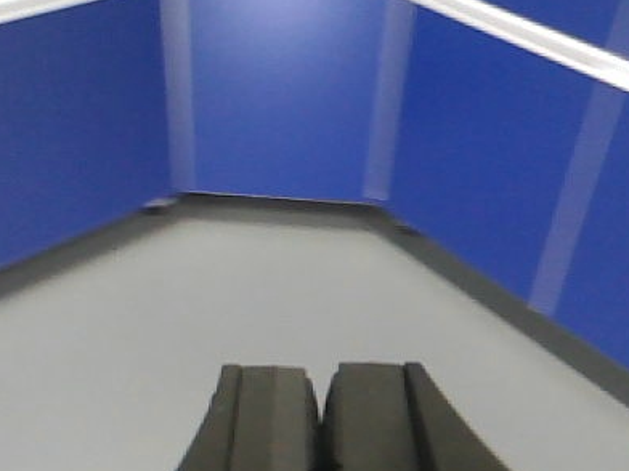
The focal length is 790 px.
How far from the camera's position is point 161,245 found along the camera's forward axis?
4.761 ft

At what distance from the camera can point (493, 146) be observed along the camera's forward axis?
3.874 ft

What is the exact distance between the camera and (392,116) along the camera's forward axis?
133.3 centimetres

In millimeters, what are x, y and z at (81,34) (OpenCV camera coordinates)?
(-348, -301, 1178)

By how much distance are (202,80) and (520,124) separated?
536 millimetres

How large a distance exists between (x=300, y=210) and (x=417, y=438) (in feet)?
4.727

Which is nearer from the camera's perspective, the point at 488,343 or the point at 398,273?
the point at 488,343

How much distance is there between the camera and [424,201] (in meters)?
1.346

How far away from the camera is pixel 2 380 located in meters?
1.200

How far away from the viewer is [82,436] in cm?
112.5

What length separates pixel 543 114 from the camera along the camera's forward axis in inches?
42.72

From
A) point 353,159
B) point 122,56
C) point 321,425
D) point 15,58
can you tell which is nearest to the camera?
point 321,425

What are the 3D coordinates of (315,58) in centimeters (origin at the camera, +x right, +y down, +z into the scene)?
(0.1, -28.9, 128.2)

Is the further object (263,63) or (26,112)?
(263,63)

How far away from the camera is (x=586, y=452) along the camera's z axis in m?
1.132

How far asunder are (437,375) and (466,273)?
252 mm

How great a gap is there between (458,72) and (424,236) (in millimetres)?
398

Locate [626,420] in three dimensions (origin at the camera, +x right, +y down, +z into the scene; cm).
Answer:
(45.8, 27.2, 117.8)

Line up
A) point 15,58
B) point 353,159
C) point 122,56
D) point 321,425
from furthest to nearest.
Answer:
1. point 353,159
2. point 122,56
3. point 15,58
4. point 321,425

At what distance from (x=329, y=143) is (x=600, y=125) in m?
0.492

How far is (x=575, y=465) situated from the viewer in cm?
111.5

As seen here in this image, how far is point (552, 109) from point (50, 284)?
864 mm

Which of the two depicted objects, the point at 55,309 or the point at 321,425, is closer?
the point at 321,425
